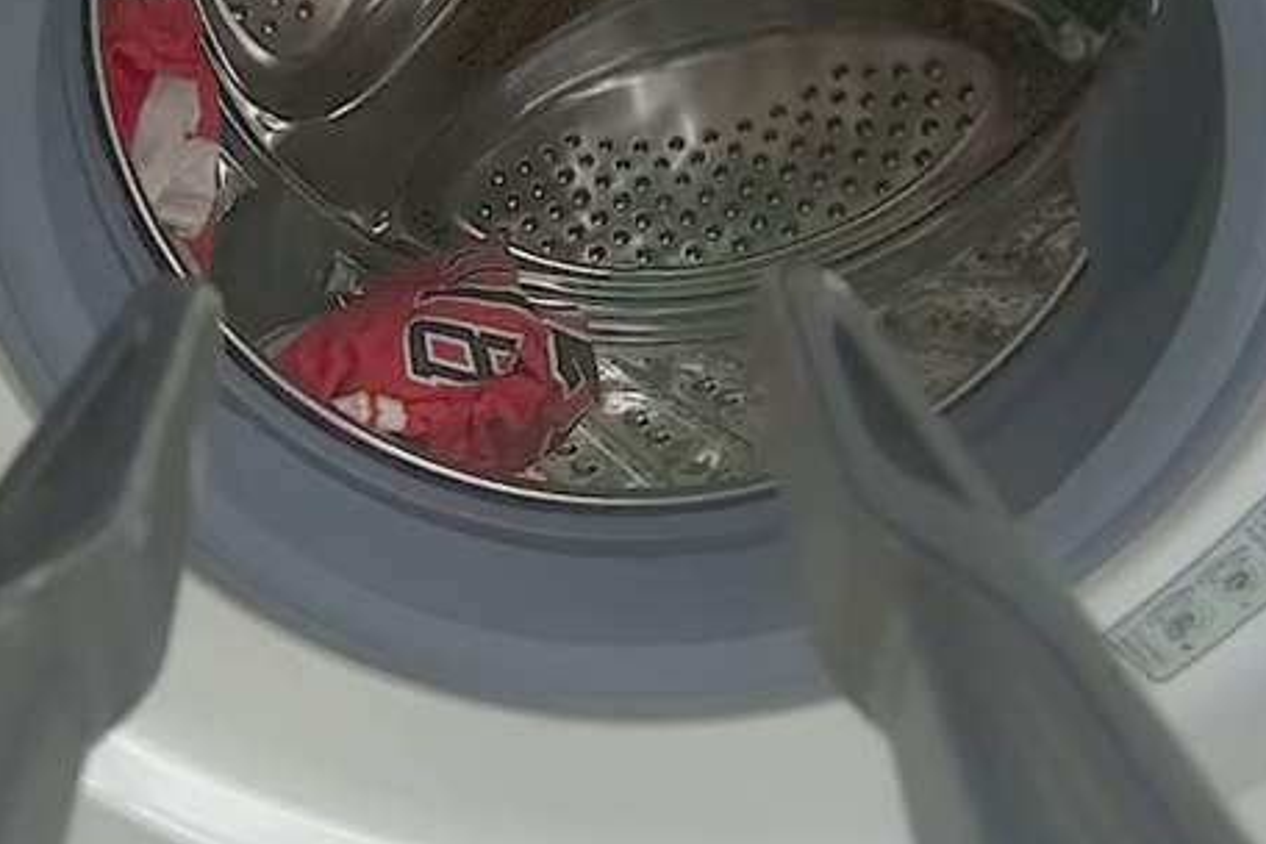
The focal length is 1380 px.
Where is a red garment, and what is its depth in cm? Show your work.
Location: (431, 362)
Edge pixels: (370, 289), (541, 460)
Apparent size = √((541 - 370)² + (460 - 289)²) = 242 px
Real size ≈ 9.4 cm
Distance from the camera = focal length × real size / apparent size = 1380 × 9.4 / 242 = 53.6 cm
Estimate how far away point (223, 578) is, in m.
0.408
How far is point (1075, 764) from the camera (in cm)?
6.8
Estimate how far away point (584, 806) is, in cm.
44.0
